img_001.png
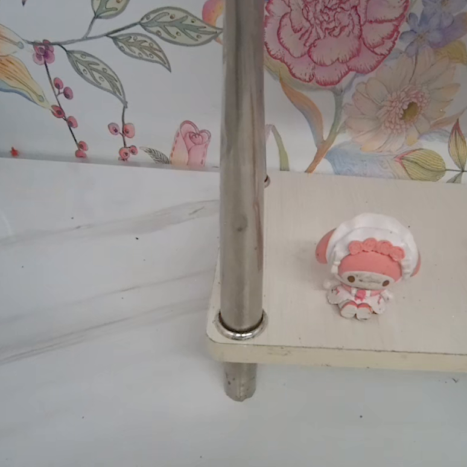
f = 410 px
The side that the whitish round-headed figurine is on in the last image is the right.
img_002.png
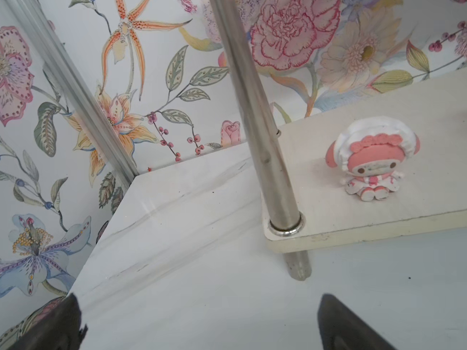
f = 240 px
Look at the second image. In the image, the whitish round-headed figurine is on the right.
